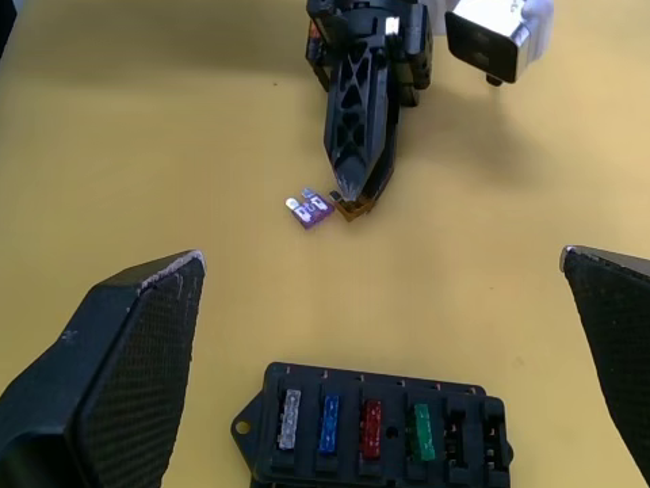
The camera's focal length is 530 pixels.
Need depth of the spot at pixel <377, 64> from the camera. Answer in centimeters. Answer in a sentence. Measured from the camera, the spot at pixel <377, 64> is 25.2cm away.
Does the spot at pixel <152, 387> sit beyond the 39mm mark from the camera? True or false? true
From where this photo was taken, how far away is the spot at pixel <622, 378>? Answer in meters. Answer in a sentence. The depth of the spot at pixel <622, 378> is 0.084m.
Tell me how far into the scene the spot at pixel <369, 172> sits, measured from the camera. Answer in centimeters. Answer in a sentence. The z-distance from the camera to the spot at pixel <369, 172> is 24.9cm.
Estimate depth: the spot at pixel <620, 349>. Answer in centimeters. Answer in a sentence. From the viewpoint of this photo, the spot at pixel <620, 349> is 8.4cm away.
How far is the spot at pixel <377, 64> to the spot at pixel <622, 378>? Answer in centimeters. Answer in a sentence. The distance of the spot at pixel <377, 64> from the spot at pixel <622, 378> is about 20.1cm.
